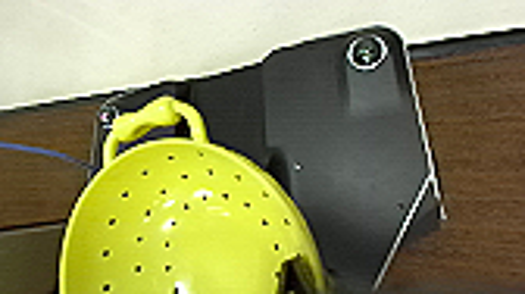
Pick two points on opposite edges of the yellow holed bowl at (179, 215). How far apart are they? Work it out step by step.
Actual span ≈ 11.1 cm
Edges: (73, 215), (298, 215)
Apparent span = 298 - 73 = 225 px
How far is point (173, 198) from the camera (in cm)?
15.9
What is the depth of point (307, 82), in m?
0.46
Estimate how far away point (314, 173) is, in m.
0.43
